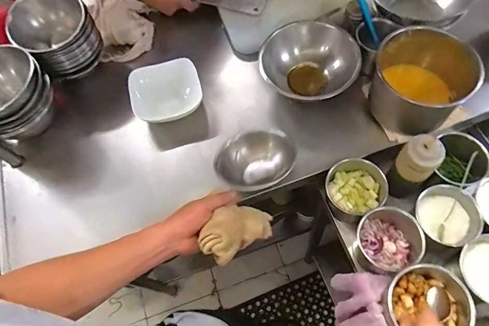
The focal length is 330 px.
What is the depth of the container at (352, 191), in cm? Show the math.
Edge pixels: (355, 158), (355, 223)
Physical size ≈ 13.7 cm
Apparent size = 223 - 158 = 65 px
Depth = focal length · physical size / apparent size = 330 · 13.7 / 65 = 69.6 cm
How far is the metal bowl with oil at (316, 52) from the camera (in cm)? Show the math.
Edge pixels: (258, 60), (361, 60)
Physical size ≈ 22.8 cm
Apparent size = 361 - 258 = 103 px
Depth = focal length · physical size / apparent size = 330 · 22.8 / 103 = 73.0 cm
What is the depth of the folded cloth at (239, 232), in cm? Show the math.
Edge pixels: (202, 252), (265, 212)
Physical size ≈ 12.2 cm
Apparent size = √((265 - 202)² + (252 - 212)²) = 75 px
Depth = focal length · physical size / apparent size = 330 · 12.2 / 75 = 53.7 cm
